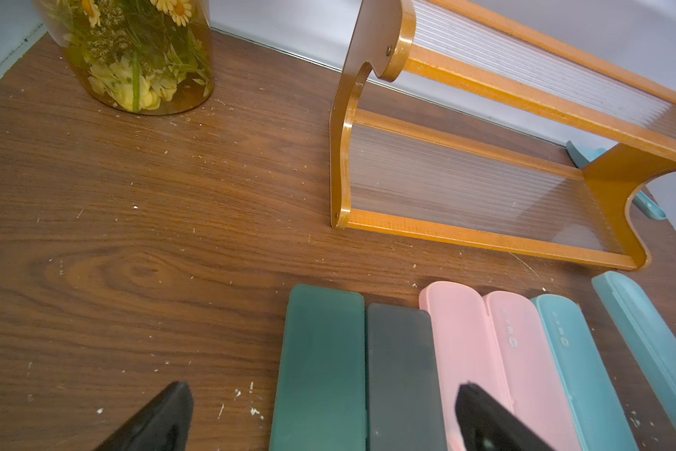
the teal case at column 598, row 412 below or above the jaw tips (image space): Below.
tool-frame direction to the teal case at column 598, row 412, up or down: Down.
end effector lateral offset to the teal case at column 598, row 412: Right by 28 cm.
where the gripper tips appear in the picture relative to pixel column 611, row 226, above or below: Below.
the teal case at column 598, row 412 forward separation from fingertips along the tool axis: 10 cm.
